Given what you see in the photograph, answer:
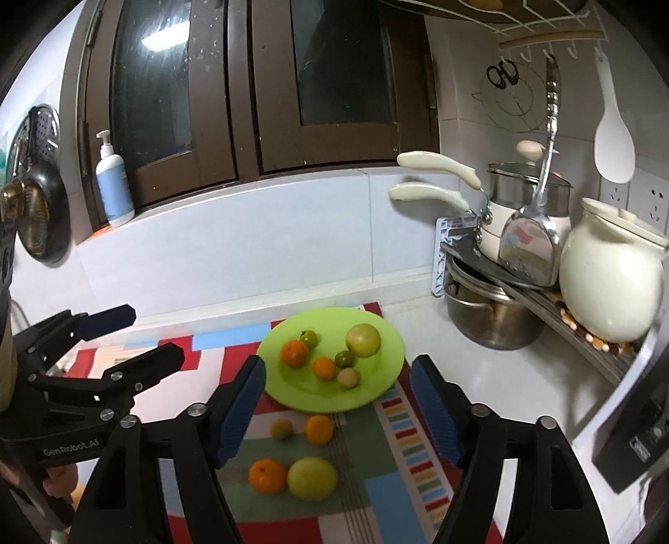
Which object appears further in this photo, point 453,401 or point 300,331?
point 300,331

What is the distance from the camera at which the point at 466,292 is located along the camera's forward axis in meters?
0.363

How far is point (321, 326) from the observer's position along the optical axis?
44.0 cm

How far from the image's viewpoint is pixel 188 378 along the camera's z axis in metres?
0.355

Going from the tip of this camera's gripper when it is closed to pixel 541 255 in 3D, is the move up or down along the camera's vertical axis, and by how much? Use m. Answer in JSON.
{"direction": "up", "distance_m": 0.076}

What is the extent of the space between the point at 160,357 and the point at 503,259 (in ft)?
1.273

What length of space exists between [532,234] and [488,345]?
0.644 feet

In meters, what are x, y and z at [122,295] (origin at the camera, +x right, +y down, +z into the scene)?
(-0.436, 0.015, 0.384)

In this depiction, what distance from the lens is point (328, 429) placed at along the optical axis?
0.256 metres

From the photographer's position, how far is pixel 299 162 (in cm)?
42.0

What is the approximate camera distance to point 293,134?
39.2 cm

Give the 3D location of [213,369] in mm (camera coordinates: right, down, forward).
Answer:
(-207, 135, 375)

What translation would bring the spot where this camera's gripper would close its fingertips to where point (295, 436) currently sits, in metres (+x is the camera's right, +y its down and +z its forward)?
(-0.053, 0.143, 0.142)

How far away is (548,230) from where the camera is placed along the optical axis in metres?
0.227

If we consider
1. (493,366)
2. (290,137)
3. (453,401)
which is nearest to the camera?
(453,401)

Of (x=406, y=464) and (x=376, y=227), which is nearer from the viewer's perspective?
(x=406, y=464)

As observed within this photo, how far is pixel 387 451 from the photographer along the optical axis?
24.4 cm

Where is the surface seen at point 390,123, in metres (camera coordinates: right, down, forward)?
(0.100, -0.315, 0.416)

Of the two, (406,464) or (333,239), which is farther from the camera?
(333,239)

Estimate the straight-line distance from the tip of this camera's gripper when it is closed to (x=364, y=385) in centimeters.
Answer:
21.6

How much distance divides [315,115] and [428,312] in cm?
42.3

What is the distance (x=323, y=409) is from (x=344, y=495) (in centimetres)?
11.1

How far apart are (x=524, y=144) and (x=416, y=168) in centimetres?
18.2

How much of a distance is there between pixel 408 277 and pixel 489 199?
0.734 ft

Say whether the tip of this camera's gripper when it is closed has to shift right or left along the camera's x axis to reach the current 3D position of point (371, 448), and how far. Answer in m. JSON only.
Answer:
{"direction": "right", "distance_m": 0.036}

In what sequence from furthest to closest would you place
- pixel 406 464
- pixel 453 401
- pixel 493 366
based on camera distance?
pixel 493 366 > pixel 406 464 > pixel 453 401

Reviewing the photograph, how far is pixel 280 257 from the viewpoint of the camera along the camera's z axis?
43.1 centimetres
